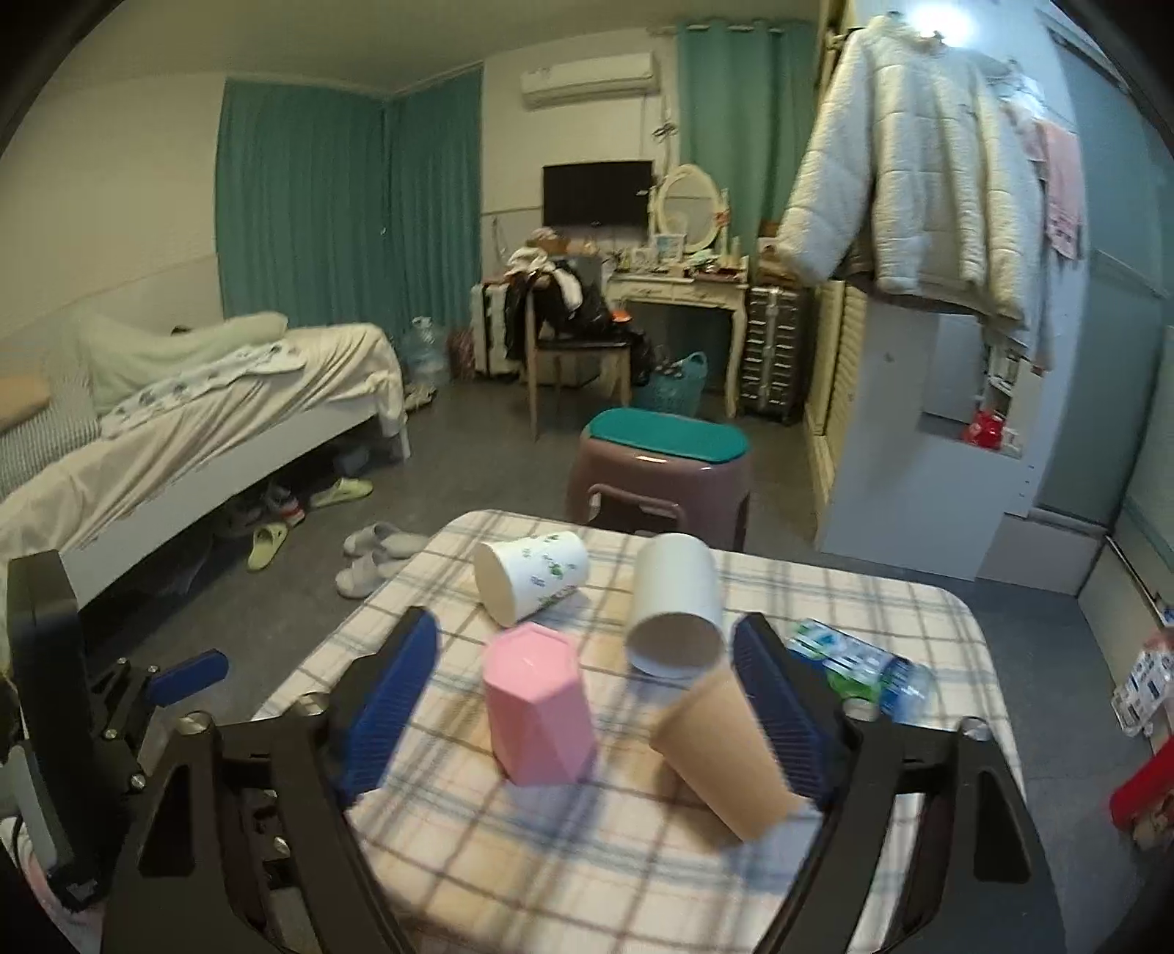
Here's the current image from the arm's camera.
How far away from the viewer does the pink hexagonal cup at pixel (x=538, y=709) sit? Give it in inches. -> 7.8 inches
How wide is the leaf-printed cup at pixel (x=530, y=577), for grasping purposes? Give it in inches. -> 2.4 inches
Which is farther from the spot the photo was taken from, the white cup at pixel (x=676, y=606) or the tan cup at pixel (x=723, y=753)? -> the white cup
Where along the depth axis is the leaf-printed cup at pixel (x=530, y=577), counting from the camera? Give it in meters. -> 0.340 meters
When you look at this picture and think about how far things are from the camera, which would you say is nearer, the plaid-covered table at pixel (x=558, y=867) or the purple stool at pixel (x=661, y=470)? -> the plaid-covered table
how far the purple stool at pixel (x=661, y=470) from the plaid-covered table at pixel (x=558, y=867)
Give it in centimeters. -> 63.9 centimeters
